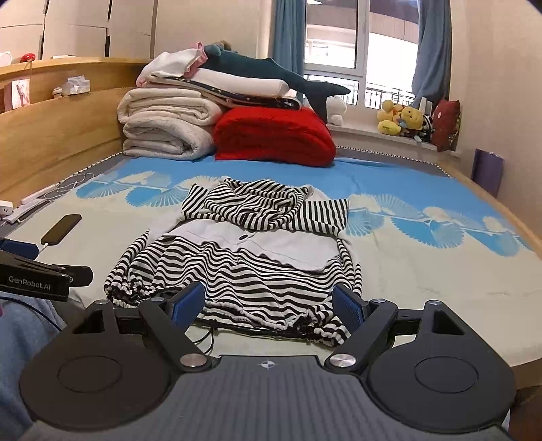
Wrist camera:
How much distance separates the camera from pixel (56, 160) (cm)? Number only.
85.3
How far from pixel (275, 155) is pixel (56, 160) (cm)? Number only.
107.9
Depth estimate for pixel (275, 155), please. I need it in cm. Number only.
117.0
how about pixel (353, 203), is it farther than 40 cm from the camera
Yes.
